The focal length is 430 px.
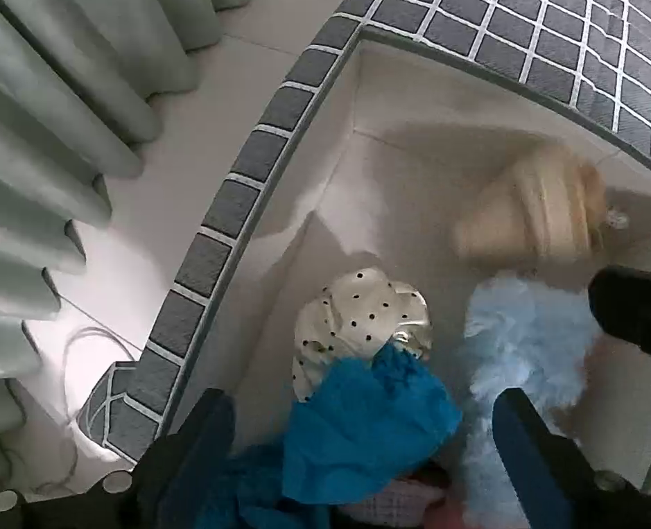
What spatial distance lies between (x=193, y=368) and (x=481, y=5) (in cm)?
33.6

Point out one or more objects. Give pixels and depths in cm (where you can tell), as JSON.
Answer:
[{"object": "white polka-dot cloth", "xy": [360, 317], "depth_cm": 18.0}, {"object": "teal cloth", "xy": [365, 436], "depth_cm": 16.2}, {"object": "white storage box", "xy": [344, 109]}]

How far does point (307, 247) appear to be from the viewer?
24.9 cm

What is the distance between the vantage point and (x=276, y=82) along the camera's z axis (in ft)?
2.922

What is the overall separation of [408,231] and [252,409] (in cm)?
13.7

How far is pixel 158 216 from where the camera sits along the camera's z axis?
84.2cm

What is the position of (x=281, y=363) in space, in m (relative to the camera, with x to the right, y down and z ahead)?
(-0.025, 0.055, 0.234)

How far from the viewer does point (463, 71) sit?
0.564 feet

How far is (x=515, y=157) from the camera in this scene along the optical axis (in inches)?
8.45

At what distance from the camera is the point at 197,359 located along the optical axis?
147 millimetres

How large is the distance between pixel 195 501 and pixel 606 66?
0.398 m

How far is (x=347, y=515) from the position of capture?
0.182 m

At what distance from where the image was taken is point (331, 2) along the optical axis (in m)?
0.938

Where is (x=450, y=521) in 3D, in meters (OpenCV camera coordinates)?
(0.065, 0.138, 0.192)

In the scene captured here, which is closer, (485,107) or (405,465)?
(405,465)

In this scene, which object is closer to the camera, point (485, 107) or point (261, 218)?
point (261, 218)

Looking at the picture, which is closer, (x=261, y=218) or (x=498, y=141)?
(x=261, y=218)

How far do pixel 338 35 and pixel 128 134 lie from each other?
2.253ft
